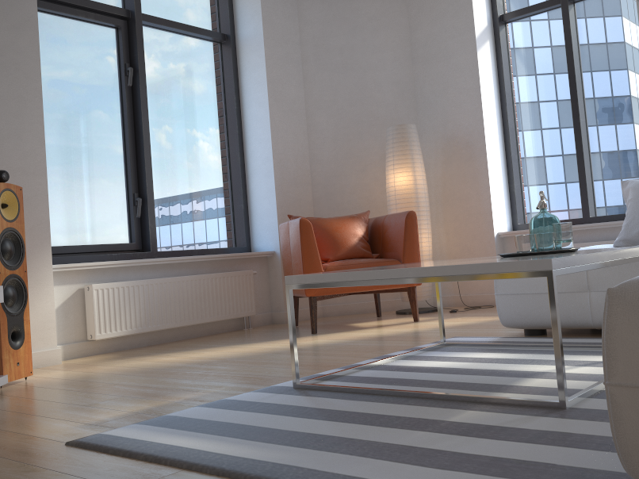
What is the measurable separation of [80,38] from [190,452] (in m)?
4.03

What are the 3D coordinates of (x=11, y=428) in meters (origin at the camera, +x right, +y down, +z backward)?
(-1.07, 0.66, -2.52)

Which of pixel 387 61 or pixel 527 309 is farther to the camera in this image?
pixel 387 61

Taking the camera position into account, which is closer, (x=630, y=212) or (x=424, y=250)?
(x=630, y=212)

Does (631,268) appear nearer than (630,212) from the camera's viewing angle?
Yes

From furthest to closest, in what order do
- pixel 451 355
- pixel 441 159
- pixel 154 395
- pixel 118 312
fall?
pixel 441 159
pixel 118 312
pixel 451 355
pixel 154 395

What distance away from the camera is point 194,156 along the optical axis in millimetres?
5805

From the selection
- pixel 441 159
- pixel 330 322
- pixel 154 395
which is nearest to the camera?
pixel 154 395

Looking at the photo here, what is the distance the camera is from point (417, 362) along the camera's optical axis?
308 cm

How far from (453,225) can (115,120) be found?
2.87 m

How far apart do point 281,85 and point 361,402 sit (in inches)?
160

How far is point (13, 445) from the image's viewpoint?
2.25 metres

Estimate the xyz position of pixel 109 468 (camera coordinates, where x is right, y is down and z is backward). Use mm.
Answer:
(-550, 598, -1881)

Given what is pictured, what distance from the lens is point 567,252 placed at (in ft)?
8.97

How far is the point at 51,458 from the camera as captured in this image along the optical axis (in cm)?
204

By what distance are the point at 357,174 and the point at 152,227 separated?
1.87m

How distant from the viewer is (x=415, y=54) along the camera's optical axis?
6.21m

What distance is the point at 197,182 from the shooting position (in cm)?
581

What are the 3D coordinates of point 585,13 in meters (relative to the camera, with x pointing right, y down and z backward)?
(2.18, -1.85, -5.64)

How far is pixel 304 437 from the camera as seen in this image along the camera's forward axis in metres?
1.96

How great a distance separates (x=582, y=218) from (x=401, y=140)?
5.21 ft

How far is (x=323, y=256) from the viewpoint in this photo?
510cm

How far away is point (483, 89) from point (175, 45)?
2.57 metres
